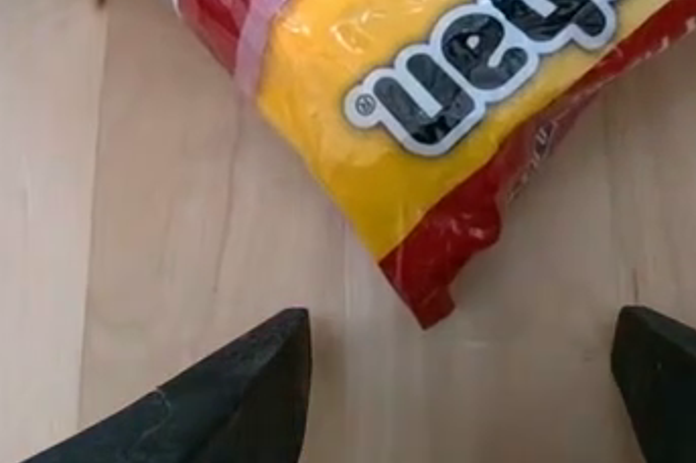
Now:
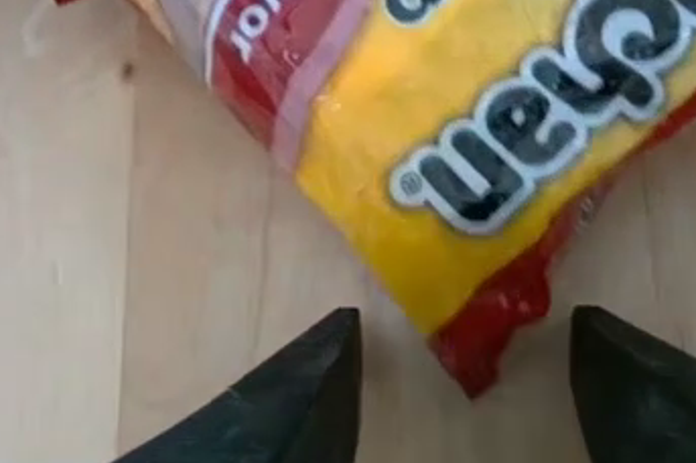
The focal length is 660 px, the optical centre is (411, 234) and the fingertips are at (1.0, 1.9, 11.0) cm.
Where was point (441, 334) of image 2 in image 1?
[393, 256]
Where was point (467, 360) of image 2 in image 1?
[420, 287]
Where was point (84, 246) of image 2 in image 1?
[53, 173]
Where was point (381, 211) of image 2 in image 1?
[335, 132]
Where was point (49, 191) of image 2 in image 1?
[20, 118]
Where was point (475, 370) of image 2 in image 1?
[428, 298]
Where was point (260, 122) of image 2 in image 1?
[224, 46]
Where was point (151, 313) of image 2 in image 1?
[117, 239]
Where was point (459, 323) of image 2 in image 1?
[411, 247]
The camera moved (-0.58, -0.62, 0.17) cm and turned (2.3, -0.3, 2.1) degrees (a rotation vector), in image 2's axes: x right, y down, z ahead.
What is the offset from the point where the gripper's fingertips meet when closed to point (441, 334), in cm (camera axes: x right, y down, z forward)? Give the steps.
Match in image 1: (393, 256)
Lens distortion: small
Corrected for the turn = (393, 256) rotated by (-2.3, 0.3, -2.1) degrees = (398, 283)
Shift in y = 283 - 334 = -51 px
Pixels from centre = 283 - 234 = 49 px
Depth = (focal length * move down - pixels from centre * move ahead) / shift = (660 * (-0.62) - 49 * 0.17) / (-51) = (-409.2 - 8.33) / (-51) = -417.53 / (-51) = 8.2 cm
Right of the camera = (x - centre x) * depth / focal length = (441 - 411) * 8.2 / 660 = 0.4 cm
Down from the camera = (y - centre y) * depth / focal length = (334 - 234) * 8.2 / 660 = 1.2 cm
Offset = (right, down, depth) - fingertips = (0.4, 1.2, 8.2) - (1.0, 1.9, 11.0) = (-0.6, -0.7, -2.8) cm
Is that point where the fingertips would close? maybe
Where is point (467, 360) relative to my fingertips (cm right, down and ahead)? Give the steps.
Match in image 1: (420, 287)
Lens distortion: small
Corrected for the turn = (420, 287) rotated by (-2.3, 0.3, -2.1) degrees = (426, 313)
Shift in y = 313 - 360 = -47 px
Pixels from centre = 313 - 234 = 79 px
Depth = (focal length * move down - pixels from centre * move ahead) / shift = (660 * (-0.62) - 79 * 0.17) / (-47) = (-409.2 - 13.43) / (-47) = -422.63 / (-47) = 9.0 cm
Right of the camera = (x - centre x) * depth / focal length = (467 - 411) * 9.0 / 660 = 0.8 cm
Down from the camera = (y - centre y) * depth / focal length = (360 - 234) * 9.0 / 660 = 1.7 cm
Offset = (right, down, depth) - fingertips = (0.8, 1.7, 9.0) - (1.0, 1.9, 11.0) = (-0.2, -0.2, -2.0) cm
Is that point where the fingertips would close? yes
